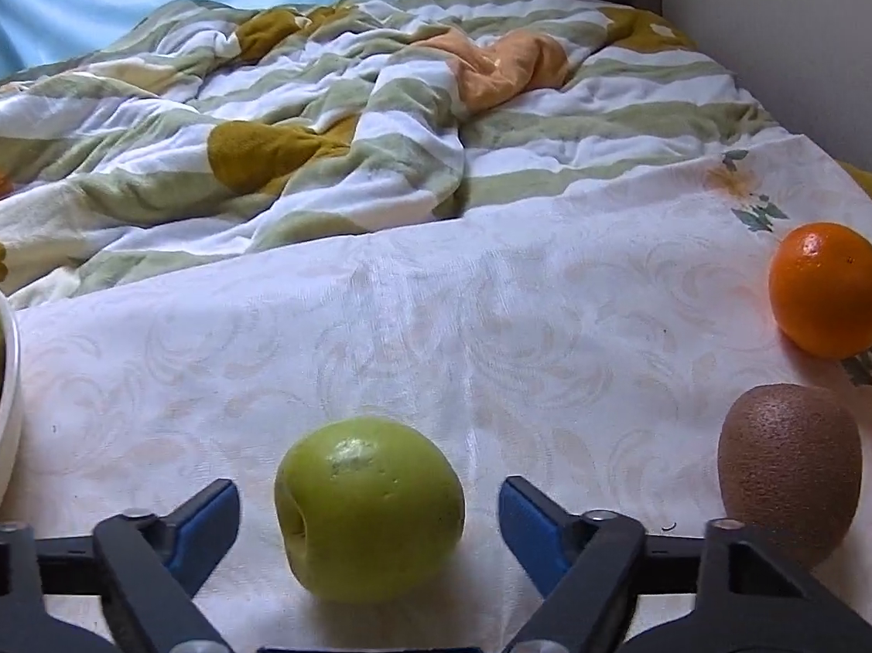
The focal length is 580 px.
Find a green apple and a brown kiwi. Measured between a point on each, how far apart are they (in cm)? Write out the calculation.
Green apple: pixel (367, 496), depth ~ 13.7 cm
Brown kiwi: pixel (788, 447), depth ~ 13.5 cm
Gap in the image plane ~ 12.3 cm
Depth gap = 13.7 - 13.5 = 0.2 cm
Distance = sqrt(gap in the image plane**2 + depth gap**2) = sqrt(12.3**2 + 0.2**2) = 12.3 cm
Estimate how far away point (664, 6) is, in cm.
97.0
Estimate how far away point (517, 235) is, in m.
0.255
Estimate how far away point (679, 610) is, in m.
0.143
